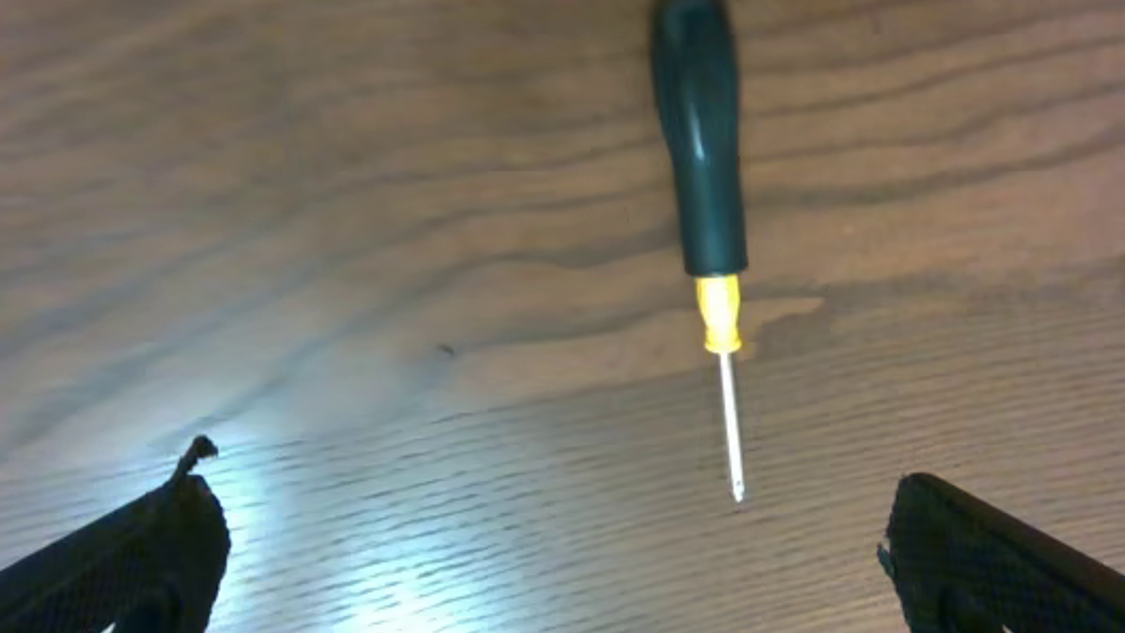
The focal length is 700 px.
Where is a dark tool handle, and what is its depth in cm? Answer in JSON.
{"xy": [691, 28], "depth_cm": 17.5}
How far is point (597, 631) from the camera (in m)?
0.225
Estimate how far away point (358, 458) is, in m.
0.204
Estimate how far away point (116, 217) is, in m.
0.183
